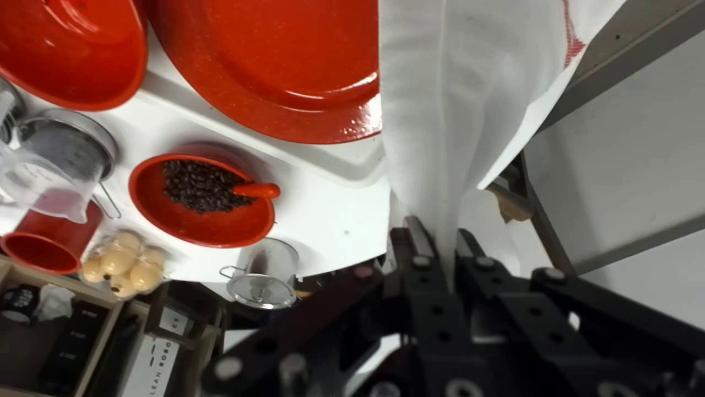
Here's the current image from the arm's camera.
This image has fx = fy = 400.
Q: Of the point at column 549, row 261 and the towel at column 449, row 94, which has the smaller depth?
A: The towel at column 449, row 94
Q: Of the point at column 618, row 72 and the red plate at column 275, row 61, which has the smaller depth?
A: The red plate at column 275, row 61
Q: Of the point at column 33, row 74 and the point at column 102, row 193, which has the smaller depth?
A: The point at column 33, row 74
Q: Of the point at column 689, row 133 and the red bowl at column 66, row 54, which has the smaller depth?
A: The red bowl at column 66, row 54
